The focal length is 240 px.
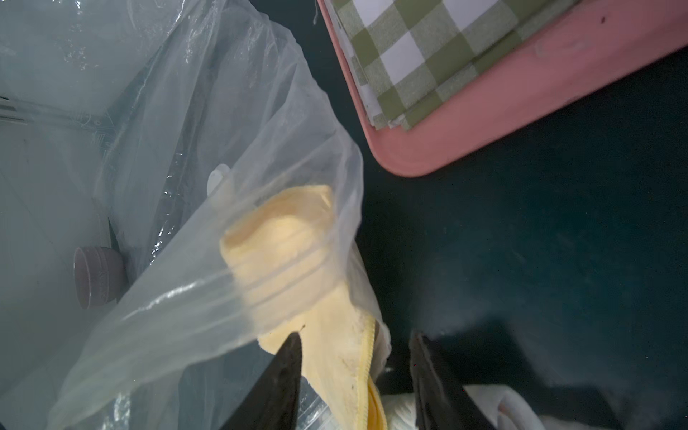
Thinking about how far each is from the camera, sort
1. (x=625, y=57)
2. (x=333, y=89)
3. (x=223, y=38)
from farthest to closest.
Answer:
1. (x=223, y=38)
2. (x=333, y=89)
3. (x=625, y=57)

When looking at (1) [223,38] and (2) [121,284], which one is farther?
(2) [121,284]

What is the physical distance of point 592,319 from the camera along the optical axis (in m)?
0.126

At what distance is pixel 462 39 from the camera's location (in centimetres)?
14.8

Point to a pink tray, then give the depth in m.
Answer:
(484, 123), 0.146 m

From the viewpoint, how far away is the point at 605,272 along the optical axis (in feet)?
0.404

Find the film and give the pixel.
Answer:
(208, 149)

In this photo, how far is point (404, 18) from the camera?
0.167 metres

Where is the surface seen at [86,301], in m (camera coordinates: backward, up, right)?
(-0.451, -0.156, -0.484)

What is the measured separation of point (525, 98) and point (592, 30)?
1.48 inches

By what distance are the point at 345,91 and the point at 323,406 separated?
25.7 cm

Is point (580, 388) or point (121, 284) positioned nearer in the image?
point (580, 388)

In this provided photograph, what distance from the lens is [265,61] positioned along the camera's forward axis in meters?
0.256

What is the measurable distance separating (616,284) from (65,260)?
831mm

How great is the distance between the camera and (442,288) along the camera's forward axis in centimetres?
16.6

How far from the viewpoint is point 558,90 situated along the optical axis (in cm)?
12.8

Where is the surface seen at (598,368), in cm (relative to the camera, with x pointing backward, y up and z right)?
(-12.5, -7.6, 13.2)

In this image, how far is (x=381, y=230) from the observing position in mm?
189

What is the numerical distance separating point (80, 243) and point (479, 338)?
0.771 m
